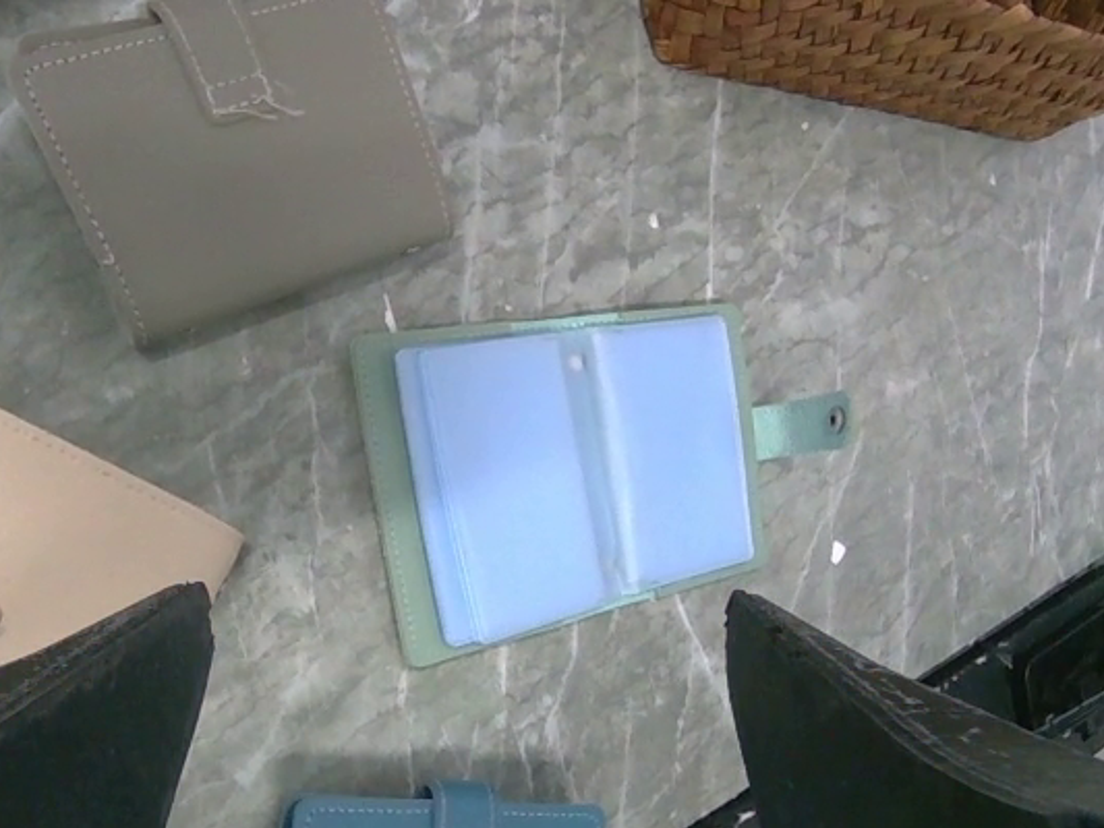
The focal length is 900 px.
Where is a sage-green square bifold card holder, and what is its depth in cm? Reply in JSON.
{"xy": [566, 435], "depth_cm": 30.5}
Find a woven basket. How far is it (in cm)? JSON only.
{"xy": [999, 67], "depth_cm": 36.0}
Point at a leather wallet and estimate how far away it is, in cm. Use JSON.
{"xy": [226, 123], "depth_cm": 23.5}
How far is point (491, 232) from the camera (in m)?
0.303
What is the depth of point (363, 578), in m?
0.278
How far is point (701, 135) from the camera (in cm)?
35.0
